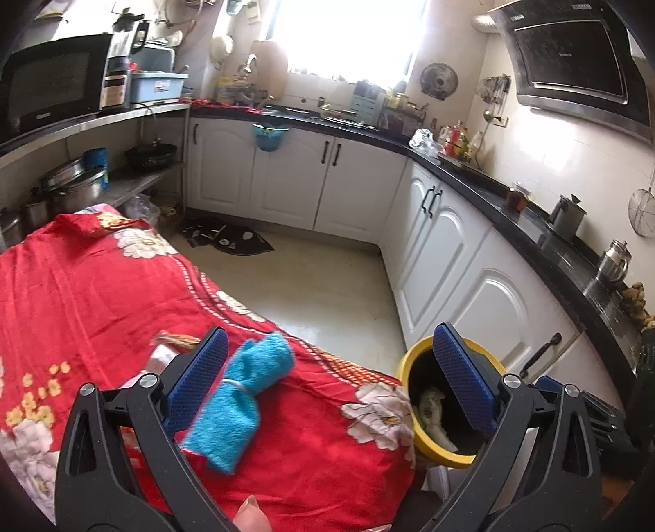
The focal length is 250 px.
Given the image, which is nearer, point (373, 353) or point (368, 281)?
point (373, 353)

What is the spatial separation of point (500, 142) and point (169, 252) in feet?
5.68

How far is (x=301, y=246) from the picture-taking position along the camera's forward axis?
5.063ft

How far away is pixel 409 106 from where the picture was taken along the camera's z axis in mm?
1461

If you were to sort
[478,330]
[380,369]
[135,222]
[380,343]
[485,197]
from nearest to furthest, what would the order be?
[135,222] < [478,330] < [485,197] < [380,369] < [380,343]

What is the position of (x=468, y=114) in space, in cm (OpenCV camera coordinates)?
(110.4, -114.3, 150.6)

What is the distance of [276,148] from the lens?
1.21 meters

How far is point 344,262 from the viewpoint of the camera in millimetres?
1509

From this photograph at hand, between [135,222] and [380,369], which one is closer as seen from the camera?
[135,222]

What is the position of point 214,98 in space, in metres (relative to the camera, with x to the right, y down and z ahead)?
(-0.820, -1.173, 1.419)

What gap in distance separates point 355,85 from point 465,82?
873 mm

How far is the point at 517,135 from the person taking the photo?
3.335 ft

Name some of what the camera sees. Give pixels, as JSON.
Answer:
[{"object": "red flowered cloth", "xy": [102, 294]}, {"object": "pale band", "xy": [233, 382]}]

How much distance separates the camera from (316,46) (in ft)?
4.41

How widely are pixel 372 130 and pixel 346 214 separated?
588mm

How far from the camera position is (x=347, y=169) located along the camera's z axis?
131.4 centimetres

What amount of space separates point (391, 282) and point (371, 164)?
64.4 cm

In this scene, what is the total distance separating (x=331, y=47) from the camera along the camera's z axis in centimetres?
135.2
